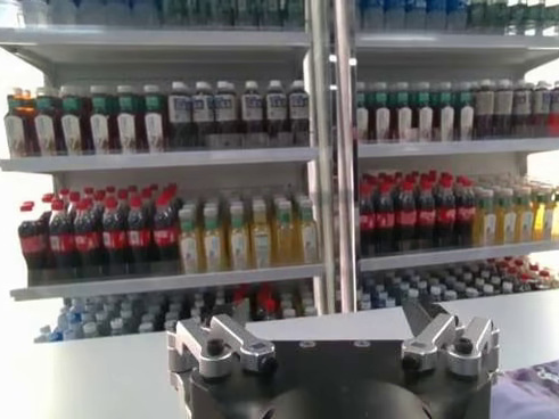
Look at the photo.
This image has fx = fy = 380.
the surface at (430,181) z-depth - 120.9cm.
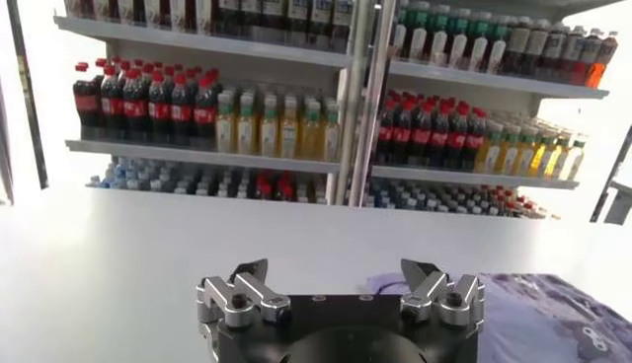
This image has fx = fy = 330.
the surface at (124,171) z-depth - 123.6cm.
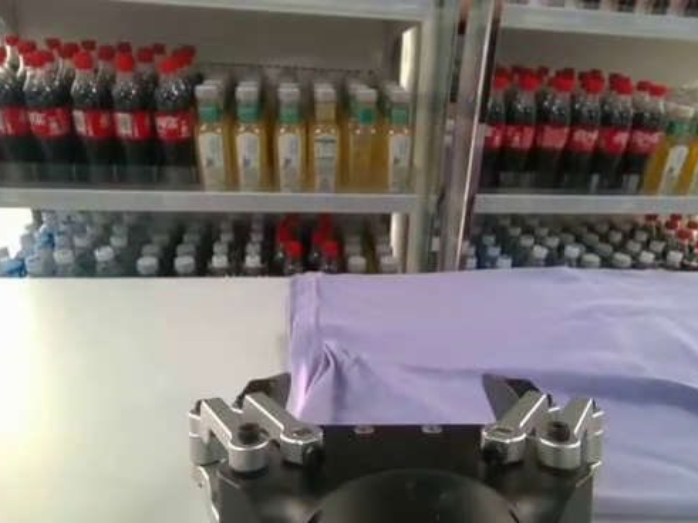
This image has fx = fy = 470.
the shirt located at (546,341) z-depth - 35.7cm.
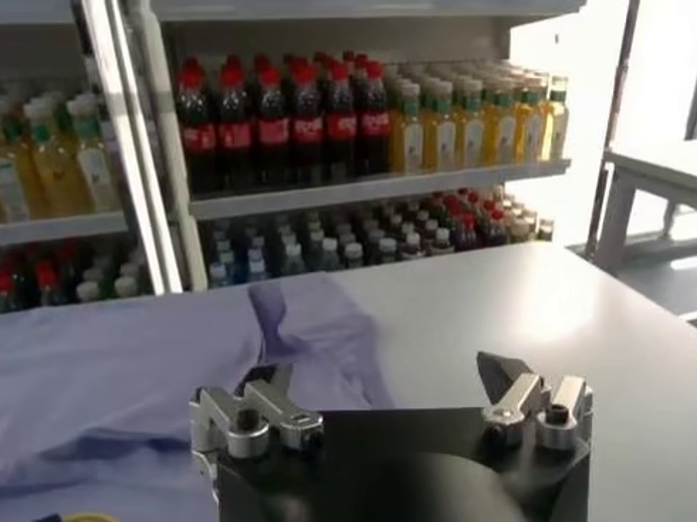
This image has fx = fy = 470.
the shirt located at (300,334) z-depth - 39.5cm.
